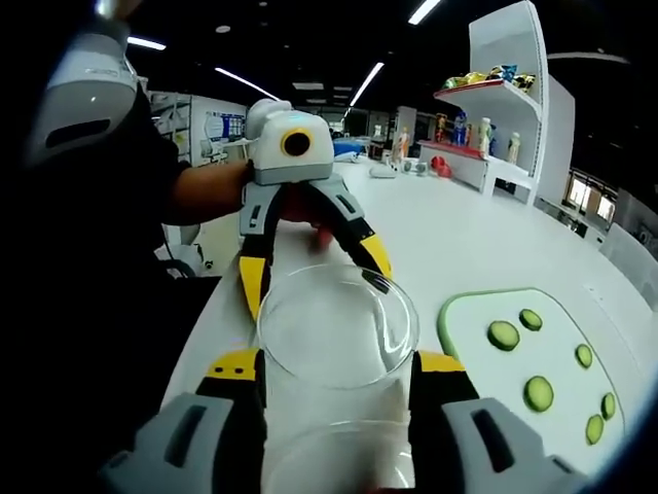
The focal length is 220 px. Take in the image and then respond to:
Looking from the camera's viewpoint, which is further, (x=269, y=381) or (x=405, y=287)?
(x=405, y=287)

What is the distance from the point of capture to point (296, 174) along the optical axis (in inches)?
7.64

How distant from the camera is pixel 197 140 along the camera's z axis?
469.4 cm

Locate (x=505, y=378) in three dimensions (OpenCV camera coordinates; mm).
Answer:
(121, 95, 103)

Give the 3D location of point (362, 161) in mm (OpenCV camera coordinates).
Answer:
(122, -476, 1112)

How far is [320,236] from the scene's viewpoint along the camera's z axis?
227mm

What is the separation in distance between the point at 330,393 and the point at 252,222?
0.144m

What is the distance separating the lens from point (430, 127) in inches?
207.61

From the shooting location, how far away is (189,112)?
3144 millimetres

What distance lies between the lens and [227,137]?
567.9 cm

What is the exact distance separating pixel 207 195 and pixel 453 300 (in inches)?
13.06

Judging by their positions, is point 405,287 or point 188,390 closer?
point 188,390

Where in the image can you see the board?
(514, 355)

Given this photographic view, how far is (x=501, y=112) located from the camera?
766mm

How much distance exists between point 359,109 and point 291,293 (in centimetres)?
708.0

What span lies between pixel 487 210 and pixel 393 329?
0.554 meters

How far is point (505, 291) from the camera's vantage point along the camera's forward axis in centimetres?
19.4

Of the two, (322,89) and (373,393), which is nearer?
(373,393)

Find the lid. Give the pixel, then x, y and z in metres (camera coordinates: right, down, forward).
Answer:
[336, 324], at (-0.003, 0.059, 0.162)
